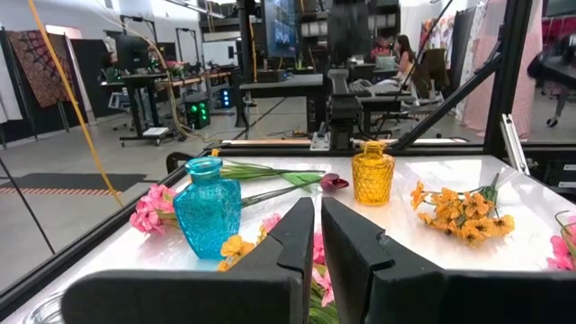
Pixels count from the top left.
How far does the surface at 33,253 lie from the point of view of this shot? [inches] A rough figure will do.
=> 78 in
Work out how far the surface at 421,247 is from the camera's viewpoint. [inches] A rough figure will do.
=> 15 in
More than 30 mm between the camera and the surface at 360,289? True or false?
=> True
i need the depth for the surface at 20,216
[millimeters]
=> 2482 mm
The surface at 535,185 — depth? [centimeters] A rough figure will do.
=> 53 cm
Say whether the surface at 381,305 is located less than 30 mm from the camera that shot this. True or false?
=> False
